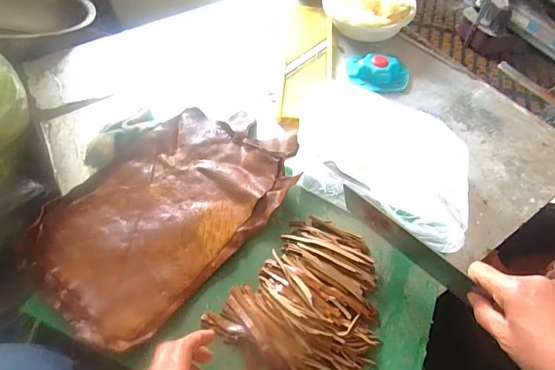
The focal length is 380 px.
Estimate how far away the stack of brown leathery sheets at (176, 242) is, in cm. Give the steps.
Edges: (87, 342), (295, 133)
Actual size ≈ 42.2 cm
Size in pixels = √((295 − 87)² + (342 − 133)²) = 295 px
Distance = focal length × actual size / size in pixels = 380 × 42.2 / 295 = 54.4 cm
